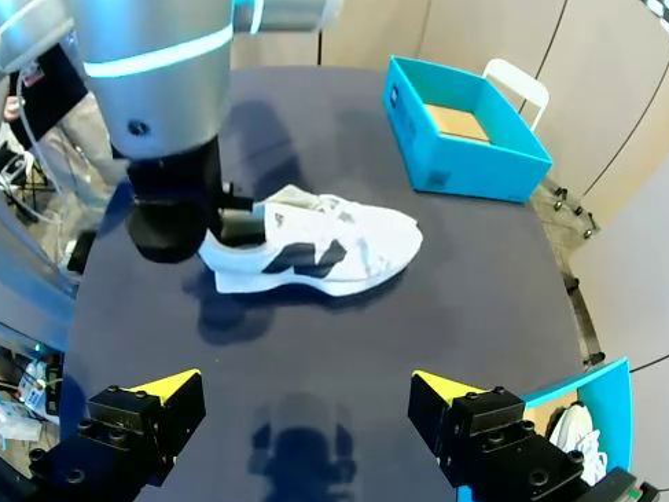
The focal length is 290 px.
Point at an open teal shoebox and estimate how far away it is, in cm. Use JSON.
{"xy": [454, 139], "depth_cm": 40.3}
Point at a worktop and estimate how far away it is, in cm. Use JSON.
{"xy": [302, 388], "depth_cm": 36.7}
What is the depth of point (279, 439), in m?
0.334
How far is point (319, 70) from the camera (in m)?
0.773
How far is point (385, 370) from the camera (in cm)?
37.8
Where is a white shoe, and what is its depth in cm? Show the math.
Pixel: (323, 249)
Edges: (308, 287), (312, 195)
Size in the image = sqrt((312 - 308)**2 + (287 - 195)**2) = 92 px
True size ~ 11.4 cm
Depth = focal length * true size / size in the image = 290 * 11.4 / 92 = 35.9 cm
